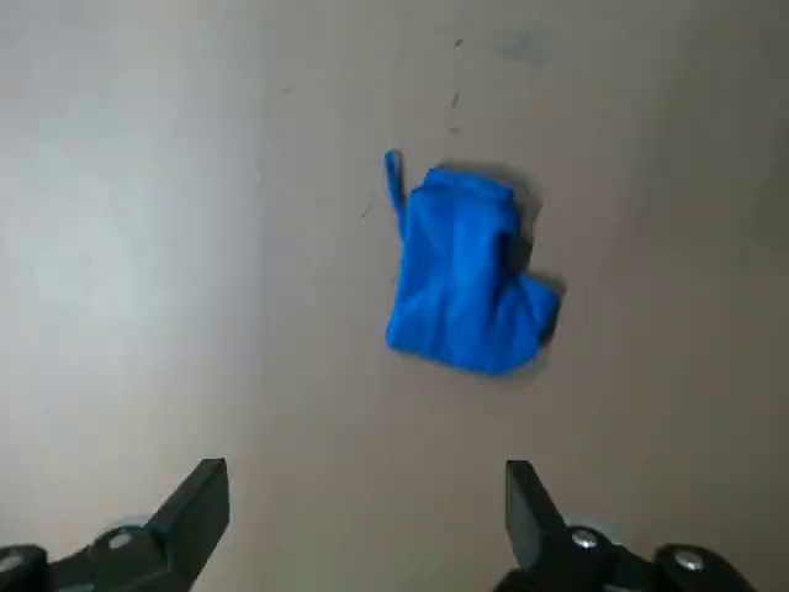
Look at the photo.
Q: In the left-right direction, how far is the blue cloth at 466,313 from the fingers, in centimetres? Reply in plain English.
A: Laterally, the blue cloth at 466,313 lies away from the gripper tips by 6.1 cm right.
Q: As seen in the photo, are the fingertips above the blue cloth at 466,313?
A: No.
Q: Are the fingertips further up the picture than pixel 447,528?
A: Yes.
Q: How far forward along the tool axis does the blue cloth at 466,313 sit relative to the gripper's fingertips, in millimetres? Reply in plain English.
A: To be level with the blue cloth at 466,313, the gripper must still advance 208 mm.
